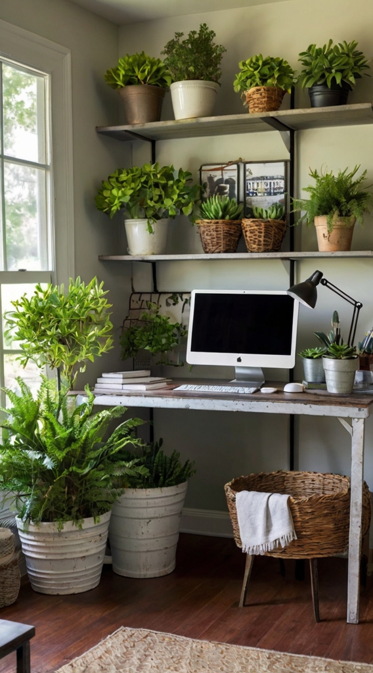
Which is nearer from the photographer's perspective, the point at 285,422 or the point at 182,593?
the point at 182,593

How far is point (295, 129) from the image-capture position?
11.6 feet

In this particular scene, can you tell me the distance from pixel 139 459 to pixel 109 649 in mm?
842

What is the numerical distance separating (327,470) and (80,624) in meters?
1.46

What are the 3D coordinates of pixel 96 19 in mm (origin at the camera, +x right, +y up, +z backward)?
(-449, 1587, -3672)

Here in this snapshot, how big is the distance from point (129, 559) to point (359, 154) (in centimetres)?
213

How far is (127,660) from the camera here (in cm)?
247

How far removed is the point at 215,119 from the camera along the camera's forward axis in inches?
134

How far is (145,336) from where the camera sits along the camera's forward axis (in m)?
3.66

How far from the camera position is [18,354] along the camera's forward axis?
3.18 meters

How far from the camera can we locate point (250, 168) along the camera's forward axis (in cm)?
366

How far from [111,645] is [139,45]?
115 inches

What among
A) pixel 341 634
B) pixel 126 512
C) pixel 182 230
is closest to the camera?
pixel 341 634

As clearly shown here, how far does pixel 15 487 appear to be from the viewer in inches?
116

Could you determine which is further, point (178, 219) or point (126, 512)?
point (178, 219)

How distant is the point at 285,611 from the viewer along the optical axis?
2.88m

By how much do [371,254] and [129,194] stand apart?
1.19m

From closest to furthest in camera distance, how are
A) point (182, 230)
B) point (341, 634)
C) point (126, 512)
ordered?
1. point (341, 634)
2. point (126, 512)
3. point (182, 230)

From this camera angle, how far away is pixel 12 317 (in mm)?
3111

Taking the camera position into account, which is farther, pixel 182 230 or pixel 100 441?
pixel 182 230

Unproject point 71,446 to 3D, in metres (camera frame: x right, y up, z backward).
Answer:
(-0.46, -0.44, -2.95)

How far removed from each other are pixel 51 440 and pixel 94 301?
613mm

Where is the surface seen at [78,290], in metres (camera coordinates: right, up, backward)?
(-0.46, 0.20, -3.12)
